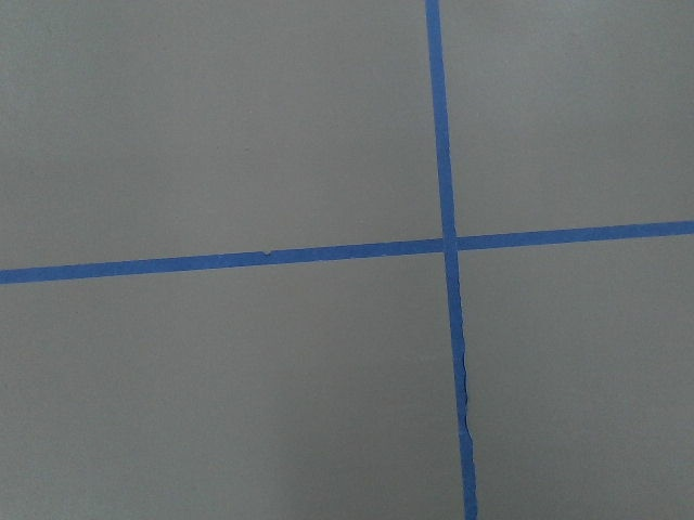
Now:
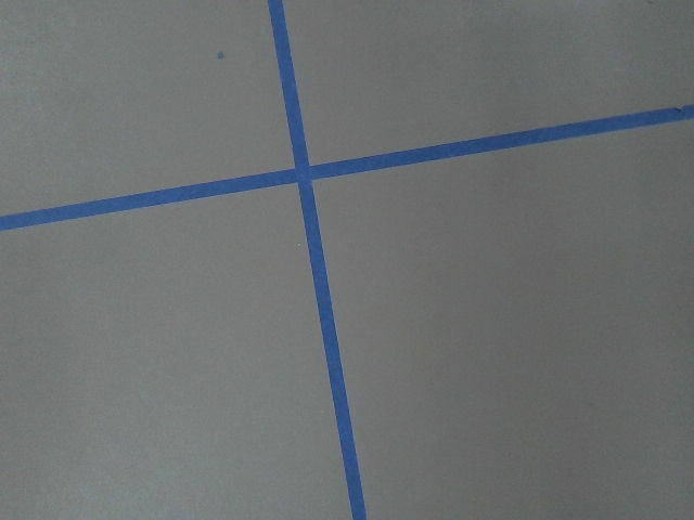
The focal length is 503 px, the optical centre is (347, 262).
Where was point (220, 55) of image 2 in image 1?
out of view
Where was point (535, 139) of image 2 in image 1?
[130, 270]
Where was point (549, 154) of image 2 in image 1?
[142, 286]
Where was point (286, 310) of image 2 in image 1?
out of view
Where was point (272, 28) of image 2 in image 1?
out of view
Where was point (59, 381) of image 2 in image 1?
out of view
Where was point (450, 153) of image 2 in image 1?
[46, 276]
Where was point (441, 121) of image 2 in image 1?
[40, 245]
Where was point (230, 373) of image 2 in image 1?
out of view
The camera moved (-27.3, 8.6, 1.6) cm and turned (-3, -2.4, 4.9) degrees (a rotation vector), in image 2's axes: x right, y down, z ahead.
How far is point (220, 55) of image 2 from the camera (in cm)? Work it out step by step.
Same point in image 1: out of view, so can't triangulate
Estimated depth ≈ 35.2 cm
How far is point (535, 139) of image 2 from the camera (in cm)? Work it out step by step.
Same point in image 1: (130, 270)
Lens distortion: small
Without the rotation = (130, 270) rotated by (3, 2.4, -4.9) degrees = (155, 261)
Parallax in x = 155 - 535 = -380 px
Pixels from centre = 155 - 347 = -192 px
Depth = (focal length × move right - pixels from centre × move ahead) / parallax = (503 × (-27.3) - (-192) × 1.6) / (-380) = (-13731.9 - (-307.2)) / (-380) = -13424.7 / (-380) = 35.3 cm
